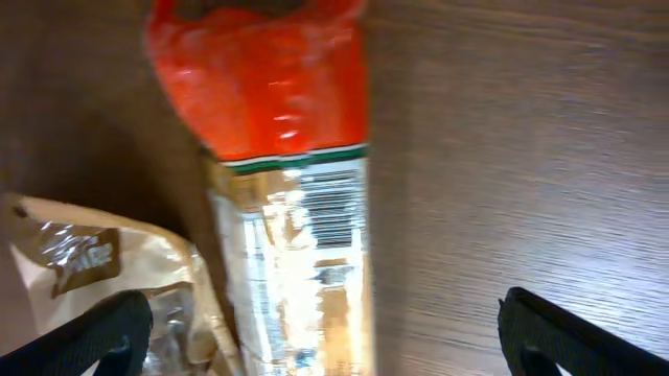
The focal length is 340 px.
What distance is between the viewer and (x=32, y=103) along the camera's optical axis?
0.180 metres

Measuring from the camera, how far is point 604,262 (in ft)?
0.525

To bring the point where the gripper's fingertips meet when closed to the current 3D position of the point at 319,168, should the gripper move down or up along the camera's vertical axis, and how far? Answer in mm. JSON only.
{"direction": "up", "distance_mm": 41}

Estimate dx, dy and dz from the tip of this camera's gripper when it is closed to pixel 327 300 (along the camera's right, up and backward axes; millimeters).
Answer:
(-3, -17, -58)

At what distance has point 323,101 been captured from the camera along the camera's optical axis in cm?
12.0

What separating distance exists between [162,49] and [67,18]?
81mm

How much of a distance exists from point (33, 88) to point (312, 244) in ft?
0.558

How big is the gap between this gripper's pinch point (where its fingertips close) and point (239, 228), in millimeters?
69

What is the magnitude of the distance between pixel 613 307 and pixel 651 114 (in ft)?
0.316

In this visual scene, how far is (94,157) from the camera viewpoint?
18.6 centimetres

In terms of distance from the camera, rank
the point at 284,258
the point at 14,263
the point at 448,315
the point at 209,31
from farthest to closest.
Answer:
the point at 14,263
the point at 448,315
the point at 284,258
the point at 209,31

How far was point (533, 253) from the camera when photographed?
16.4 cm

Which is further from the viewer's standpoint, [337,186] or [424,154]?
[424,154]

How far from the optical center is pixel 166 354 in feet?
0.643

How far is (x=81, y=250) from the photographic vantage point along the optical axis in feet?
0.564

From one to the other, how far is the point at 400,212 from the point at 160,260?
12.7 cm

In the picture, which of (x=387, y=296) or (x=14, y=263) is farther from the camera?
(x=14, y=263)

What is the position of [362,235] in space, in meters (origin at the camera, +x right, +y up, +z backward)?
(0.011, -0.020, -0.145)

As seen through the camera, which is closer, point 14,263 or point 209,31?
point 209,31

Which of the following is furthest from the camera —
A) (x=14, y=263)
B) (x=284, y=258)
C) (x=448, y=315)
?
(x=14, y=263)

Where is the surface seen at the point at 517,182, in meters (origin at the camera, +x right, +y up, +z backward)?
(0.082, 0.003, -0.153)

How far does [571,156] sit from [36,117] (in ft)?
0.881

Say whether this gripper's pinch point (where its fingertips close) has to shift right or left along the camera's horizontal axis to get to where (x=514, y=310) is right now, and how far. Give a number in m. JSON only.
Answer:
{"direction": "right", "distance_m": 0.047}

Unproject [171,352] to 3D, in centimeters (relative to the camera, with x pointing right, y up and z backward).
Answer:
(-9.6, -9.6, -19.7)

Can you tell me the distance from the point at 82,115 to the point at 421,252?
0.192 m

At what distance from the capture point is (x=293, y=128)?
0.124m

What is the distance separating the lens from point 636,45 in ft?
0.416
